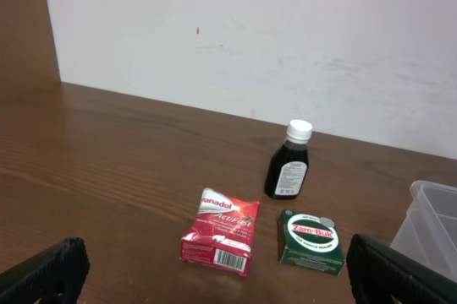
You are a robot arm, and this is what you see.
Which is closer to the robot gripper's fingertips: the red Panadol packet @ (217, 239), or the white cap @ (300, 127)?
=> the red Panadol packet
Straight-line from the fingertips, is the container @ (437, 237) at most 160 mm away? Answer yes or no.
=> no
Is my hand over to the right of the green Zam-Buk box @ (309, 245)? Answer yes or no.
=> no
